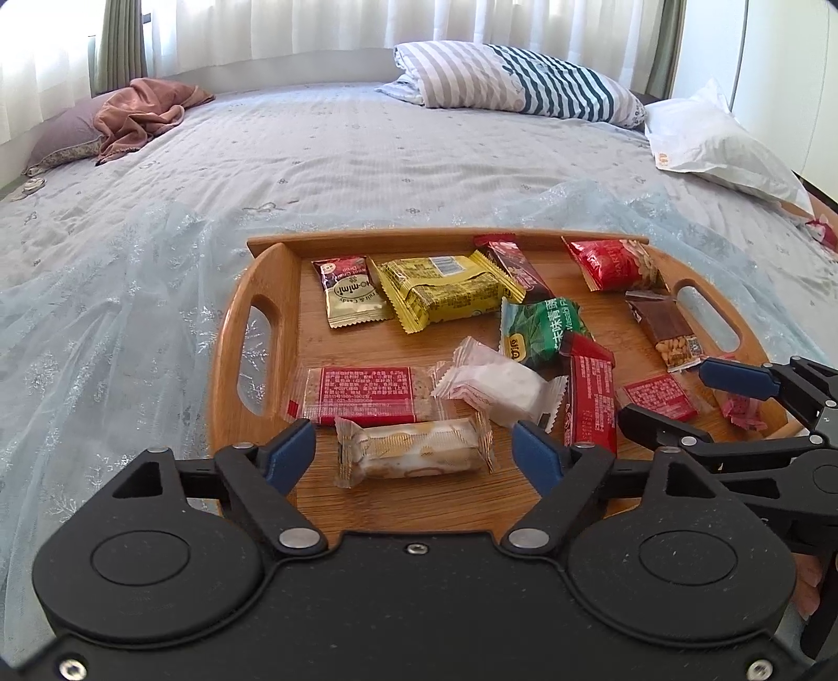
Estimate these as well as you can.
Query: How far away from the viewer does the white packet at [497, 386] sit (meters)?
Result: 0.186 meters.
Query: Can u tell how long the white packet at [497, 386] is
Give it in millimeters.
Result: 54 millimeters.
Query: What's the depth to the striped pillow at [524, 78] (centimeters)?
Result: 99.1 centimeters.
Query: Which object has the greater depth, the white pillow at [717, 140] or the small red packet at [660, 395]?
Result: The white pillow.
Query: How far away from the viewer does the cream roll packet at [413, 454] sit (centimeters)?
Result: 16.2 centimeters.
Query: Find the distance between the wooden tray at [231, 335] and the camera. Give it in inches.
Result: 7.1 inches.
